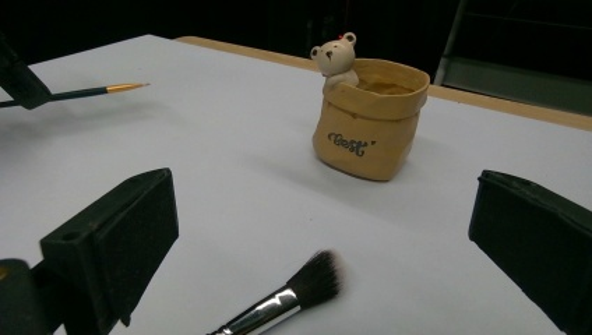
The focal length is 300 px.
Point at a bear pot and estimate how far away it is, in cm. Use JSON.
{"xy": [366, 117], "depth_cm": 21.5}
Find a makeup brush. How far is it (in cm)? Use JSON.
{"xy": [285, 296], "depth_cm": 15.7}
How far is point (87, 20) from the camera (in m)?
1.07
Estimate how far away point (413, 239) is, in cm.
20.1
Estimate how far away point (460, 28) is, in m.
1.40
